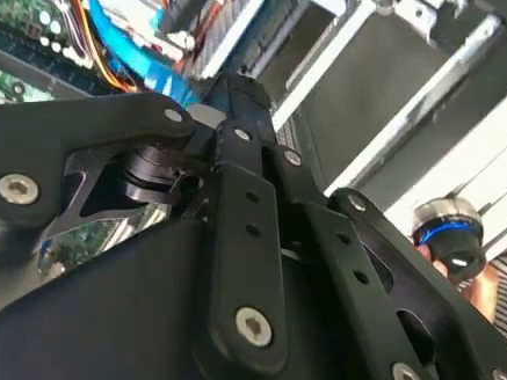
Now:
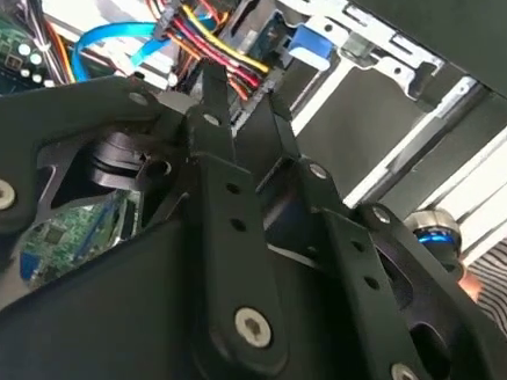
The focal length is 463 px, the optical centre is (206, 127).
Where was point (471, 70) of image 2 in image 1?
[496, 4]
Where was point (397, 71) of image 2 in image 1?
[418, 13]
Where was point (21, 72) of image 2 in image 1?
[40, 40]
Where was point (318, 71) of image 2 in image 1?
[335, 16]
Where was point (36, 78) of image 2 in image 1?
[55, 46]
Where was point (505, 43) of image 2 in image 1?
out of view
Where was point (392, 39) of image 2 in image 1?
out of view
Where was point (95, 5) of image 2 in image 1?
out of view
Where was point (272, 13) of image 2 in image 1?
out of view
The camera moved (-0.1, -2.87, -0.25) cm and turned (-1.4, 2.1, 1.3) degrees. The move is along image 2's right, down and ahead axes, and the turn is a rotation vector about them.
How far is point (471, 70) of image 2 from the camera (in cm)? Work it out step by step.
Match in image 1: (496, 4)
Lens distortion: small
Corrected for the turn = (496, 4) rotated by (1.4, -2.1, -1.3) degrees = (472, -12)
Parallax in y = -12 - 70 = -82 px
Pixels from centre = -12 - 127 = -139 px
Depth = (focal length · move down - pixels from centre · move ahead) / parallax = (463 · (-2.87) - (-139) · (-0.25)) / (-82) = (-1328.81 - 34.75) / (-82) = -1363.56 / (-82) = 16.6 cm
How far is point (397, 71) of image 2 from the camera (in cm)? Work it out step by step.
Match in image 1: (418, 13)
Lens distortion: small
Corrected for the turn = (418, 13) rotated by (1.4, -2.1, -1.3) degrees = (396, -2)
Parallax in y = -2 - 71 = -73 px
Pixels from centre = -2 - 127 = -129 px
Depth = (focal length · move down - pixels from centre · move ahead) / parallax = (463 · (-2.87) - (-129) · (-0.25)) / (-73) = (-1328.81 - 32.25) / (-73) = -1361.06 / (-73) = 18.6 cm
